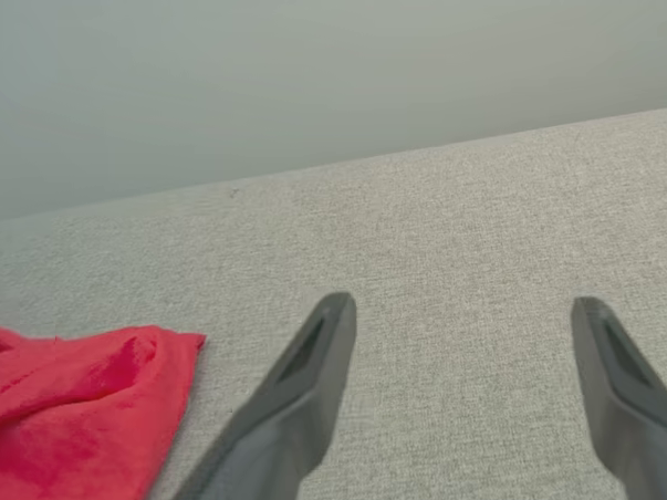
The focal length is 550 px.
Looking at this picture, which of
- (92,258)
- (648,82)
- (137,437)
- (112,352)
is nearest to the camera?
(137,437)

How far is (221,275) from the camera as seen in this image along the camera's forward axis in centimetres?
32.7

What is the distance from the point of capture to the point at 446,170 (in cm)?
37.3

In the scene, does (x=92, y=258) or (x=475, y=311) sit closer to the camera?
(x=475, y=311)

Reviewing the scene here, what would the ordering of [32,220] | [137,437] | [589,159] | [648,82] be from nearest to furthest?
1. [137,437]
2. [589,159]
3. [32,220]
4. [648,82]

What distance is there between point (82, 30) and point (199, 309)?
426 mm

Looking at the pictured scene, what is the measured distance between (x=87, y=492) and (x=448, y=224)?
0.211m

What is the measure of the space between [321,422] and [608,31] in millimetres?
554

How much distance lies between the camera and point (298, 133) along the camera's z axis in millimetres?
634

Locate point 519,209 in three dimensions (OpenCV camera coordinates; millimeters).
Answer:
(110, -24, 307)

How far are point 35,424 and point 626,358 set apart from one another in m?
0.236

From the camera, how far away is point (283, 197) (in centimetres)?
39.5

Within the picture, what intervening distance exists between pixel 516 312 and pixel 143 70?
51.6 cm

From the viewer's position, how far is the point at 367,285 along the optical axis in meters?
0.287

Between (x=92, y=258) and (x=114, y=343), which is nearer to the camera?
(x=114, y=343)

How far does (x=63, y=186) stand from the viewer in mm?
744

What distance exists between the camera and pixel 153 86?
629 millimetres

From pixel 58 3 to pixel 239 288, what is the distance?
0.434 meters

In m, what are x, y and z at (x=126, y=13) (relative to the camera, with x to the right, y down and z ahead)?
(-0.198, -0.231, 0.580)

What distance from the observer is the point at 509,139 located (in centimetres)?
39.5

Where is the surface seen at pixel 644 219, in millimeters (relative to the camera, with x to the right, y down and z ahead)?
(170, -17, 272)

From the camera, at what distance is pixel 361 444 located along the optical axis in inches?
8.49

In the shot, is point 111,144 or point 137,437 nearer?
point 137,437
